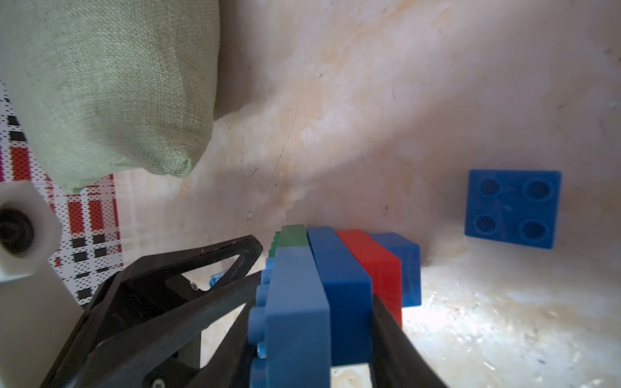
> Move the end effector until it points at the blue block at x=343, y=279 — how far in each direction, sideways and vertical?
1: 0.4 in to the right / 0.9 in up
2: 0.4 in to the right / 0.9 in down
1
